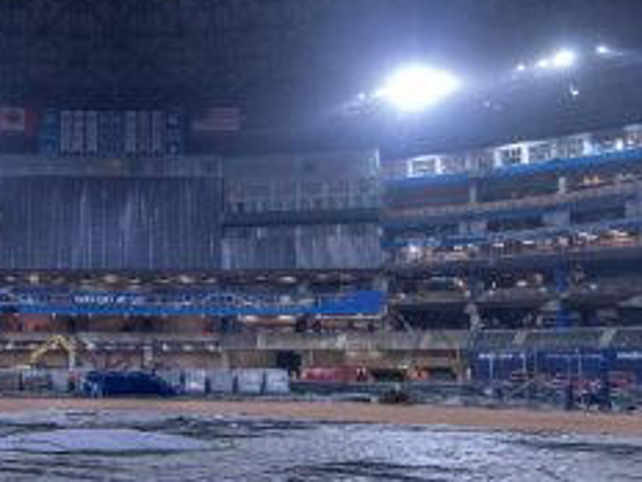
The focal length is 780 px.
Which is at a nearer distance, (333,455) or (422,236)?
(333,455)

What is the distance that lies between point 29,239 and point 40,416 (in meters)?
43.2

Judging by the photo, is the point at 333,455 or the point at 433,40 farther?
the point at 433,40

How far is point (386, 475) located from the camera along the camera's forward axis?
41.7 feet

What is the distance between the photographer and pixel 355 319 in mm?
65777

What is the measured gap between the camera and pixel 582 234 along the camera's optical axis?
64115 mm

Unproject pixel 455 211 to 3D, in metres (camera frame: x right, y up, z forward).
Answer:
(9.40, 2.16, 67.69)

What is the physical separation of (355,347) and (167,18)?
28.4m

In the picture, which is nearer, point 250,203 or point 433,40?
point 433,40

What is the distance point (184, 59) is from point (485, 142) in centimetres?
2606

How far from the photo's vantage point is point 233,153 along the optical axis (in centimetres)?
6937

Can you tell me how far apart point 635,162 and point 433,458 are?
55586mm

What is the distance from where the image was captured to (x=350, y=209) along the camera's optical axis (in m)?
69.2

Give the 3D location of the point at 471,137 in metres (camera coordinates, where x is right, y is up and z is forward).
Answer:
(10.77, 8.22, 69.01)

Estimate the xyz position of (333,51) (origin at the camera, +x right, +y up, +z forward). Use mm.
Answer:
(-36, 13083, 56963)

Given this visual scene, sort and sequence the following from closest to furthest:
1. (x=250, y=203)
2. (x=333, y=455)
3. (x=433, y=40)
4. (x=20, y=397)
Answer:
(x=333, y=455) → (x=20, y=397) → (x=433, y=40) → (x=250, y=203)

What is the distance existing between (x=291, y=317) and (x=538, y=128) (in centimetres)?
2373

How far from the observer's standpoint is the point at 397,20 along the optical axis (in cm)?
5261

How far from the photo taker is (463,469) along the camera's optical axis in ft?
44.7

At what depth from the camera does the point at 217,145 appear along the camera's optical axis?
6856cm

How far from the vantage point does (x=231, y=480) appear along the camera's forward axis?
37.0 ft

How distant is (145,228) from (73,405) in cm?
3612

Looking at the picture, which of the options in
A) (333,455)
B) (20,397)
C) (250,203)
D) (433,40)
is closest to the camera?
(333,455)
